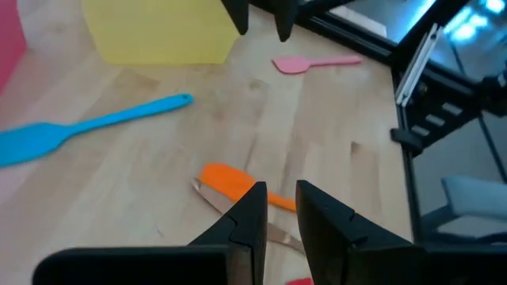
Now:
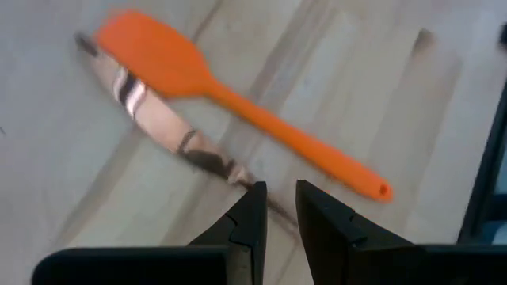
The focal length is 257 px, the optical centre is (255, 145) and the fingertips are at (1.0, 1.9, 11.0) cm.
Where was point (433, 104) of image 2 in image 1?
[371, 178]
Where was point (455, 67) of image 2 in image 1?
[375, 157]
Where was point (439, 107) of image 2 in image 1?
[375, 179]
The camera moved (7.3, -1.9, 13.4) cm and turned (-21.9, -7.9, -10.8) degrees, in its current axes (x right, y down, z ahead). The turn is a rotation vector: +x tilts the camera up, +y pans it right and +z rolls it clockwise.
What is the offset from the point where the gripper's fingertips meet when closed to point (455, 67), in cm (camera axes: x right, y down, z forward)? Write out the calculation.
In image 1: (375, 157)
Lens distortion: small, but the shift is too small to rely on once the turn is undone
Depth by eye ≈ 20.8 cm
Right of the camera ≈ 16.4 cm
Down from the camera ≈ -6.4 cm
From the fingertips = (right, down, depth) − fingertips = (16.4, -6.4, 20.8) − (1.0, 1.9, 11.0) = (15.4, -8.3, 9.8) cm
Between the fingers? no
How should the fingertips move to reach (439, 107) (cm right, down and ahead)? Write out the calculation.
In image 1: (375, 179)
Lens distortion: small, but the shift is too small to rely on once the turn is undone
Depth by eye ≈ 19.8 cm
Right of the camera = (x − centre x) × depth ÷ focal length = (439 − 255) × 19.8 ÷ 257 = 14.2 cm
Down from the camera = (y − centre y) × depth ÷ focal length = (107 − 145) × 19.8 ÷ 257 = -2.9 cm
From the fingertips = (right, down, depth) − fingertips = (14.2, -2.9, 19.8) − (1.0, 1.9, 11.0) = (13.2, -4.8, 8.8) cm
Between the fingers? no
